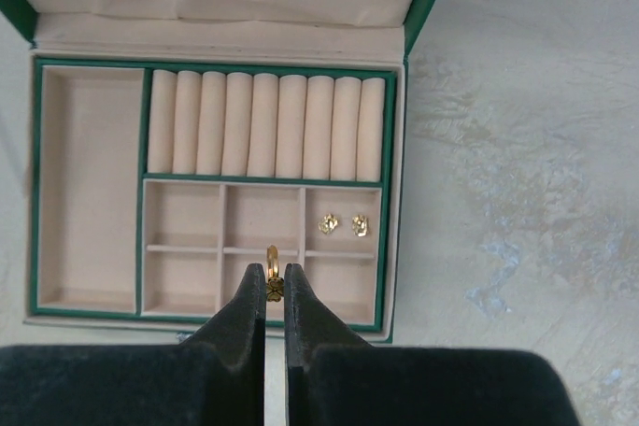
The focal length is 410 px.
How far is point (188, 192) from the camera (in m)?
0.25
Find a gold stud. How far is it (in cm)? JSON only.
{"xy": [329, 223], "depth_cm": 25.2}
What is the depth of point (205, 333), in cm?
8.3
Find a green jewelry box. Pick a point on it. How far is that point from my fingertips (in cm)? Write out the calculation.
Where the fingertips would meet: at (275, 272), depth ≈ 15.0 cm
Green jewelry box: at (219, 106), depth ≈ 24.4 cm
Ahead = object depth - fingertip depth = 24.4 - 15.0 = 9.4 cm
Right of the fingertips ≈ -3.5 cm
Down from the fingertips ≈ -9.0 cm
Distance = √(ahead² + right² + down²) = √(9.4² + (-3.5)² + (-9.0)²) = 13.5 cm
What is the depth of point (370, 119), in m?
0.24
